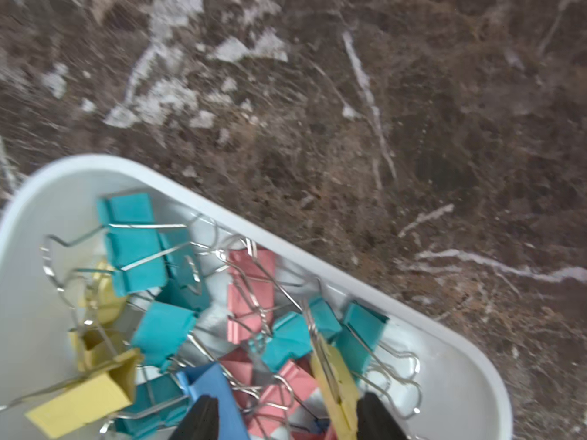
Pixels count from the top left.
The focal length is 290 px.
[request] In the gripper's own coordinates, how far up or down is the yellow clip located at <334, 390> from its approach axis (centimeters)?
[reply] down 4.4 centimeters
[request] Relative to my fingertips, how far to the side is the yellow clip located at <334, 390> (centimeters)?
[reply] right 2.6 centimeters
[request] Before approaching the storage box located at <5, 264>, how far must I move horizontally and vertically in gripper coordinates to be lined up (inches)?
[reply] left 4.9 inches / up 0.9 inches
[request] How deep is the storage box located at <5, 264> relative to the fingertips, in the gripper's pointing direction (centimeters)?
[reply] roughly 5.0 centimeters
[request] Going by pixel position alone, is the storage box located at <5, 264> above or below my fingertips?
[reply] above
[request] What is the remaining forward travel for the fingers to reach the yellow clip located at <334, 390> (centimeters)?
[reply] roughly 4.3 centimeters
